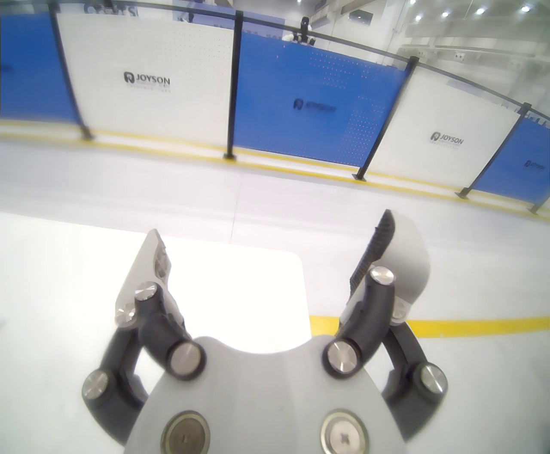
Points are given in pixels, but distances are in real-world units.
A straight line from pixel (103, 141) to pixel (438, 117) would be 10.6 feet long.
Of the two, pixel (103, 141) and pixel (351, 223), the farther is pixel (103, 141).
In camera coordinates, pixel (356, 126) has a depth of 6.4 feet.
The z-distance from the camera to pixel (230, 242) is 4.2 feet.
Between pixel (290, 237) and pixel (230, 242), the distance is 1.3 feet.
